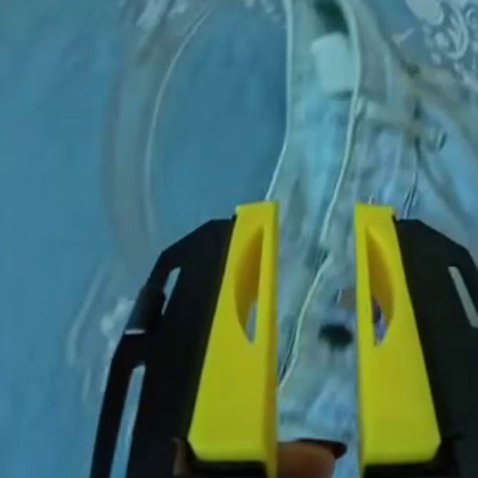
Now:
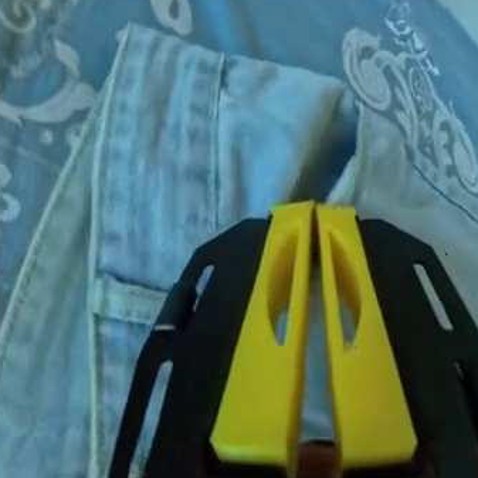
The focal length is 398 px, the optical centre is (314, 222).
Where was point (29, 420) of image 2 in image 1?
[163, 85]
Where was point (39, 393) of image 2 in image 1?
[173, 76]
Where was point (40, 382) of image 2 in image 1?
[175, 72]
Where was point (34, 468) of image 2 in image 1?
[156, 105]
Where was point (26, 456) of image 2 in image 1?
[154, 98]
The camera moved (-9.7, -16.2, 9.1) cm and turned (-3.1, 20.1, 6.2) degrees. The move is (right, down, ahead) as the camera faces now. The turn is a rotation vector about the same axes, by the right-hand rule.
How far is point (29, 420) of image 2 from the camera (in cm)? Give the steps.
Same point in image 1: (163, 85)
Lens distortion: too large to triangulate
Depth ≈ 10.8 cm
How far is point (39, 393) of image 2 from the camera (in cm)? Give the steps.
Same point in image 1: (173, 76)
Lens distortion: too large to triangulate
Depth ≈ 11.5 cm
